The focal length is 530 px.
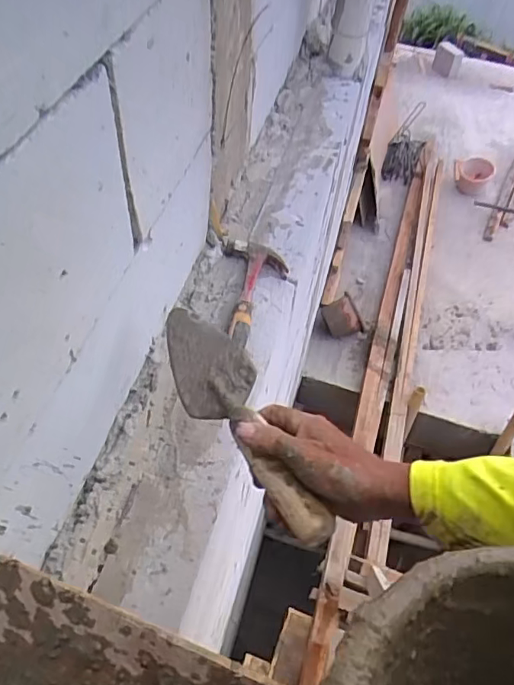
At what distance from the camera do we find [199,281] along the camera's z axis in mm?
780

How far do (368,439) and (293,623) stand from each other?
906 millimetres

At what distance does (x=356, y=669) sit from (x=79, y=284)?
0.363m

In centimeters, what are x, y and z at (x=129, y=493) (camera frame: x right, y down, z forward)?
(-14.7, 17.3, 60.9)

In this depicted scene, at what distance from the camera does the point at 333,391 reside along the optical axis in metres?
2.803

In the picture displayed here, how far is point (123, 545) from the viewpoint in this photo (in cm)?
57.7

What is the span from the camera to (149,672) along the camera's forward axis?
0.349 m

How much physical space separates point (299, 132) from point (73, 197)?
0.737 metres

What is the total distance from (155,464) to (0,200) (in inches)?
15.56

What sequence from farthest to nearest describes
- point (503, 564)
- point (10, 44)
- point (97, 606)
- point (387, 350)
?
point (387, 350), point (97, 606), point (10, 44), point (503, 564)

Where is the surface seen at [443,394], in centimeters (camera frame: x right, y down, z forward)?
(92.1, 25.8, 261.9)

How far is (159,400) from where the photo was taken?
67.9 centimetres

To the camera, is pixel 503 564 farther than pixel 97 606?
No

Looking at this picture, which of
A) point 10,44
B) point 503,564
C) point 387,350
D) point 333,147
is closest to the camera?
point 503,564

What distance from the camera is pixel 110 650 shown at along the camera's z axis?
354 millimetres

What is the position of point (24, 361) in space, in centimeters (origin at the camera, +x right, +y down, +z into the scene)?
(-17.3, 1.4, 39.3)

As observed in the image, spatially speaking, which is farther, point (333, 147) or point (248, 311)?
point (333, 147)

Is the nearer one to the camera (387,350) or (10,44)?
(10,44)

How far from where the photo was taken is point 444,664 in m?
0.239

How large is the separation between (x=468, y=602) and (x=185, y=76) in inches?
21.22

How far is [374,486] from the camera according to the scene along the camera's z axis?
40.4 cm

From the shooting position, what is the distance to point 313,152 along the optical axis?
1.007 metres

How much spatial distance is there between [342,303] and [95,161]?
2539mm
